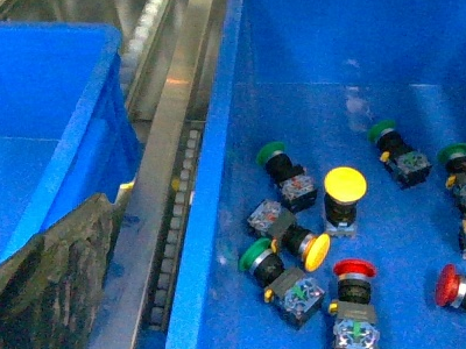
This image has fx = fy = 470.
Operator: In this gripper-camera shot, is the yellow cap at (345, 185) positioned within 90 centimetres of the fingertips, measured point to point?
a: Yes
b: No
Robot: a
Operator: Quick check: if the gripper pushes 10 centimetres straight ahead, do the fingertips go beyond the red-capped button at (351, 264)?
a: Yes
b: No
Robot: b
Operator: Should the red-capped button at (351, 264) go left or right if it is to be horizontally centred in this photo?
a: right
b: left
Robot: b
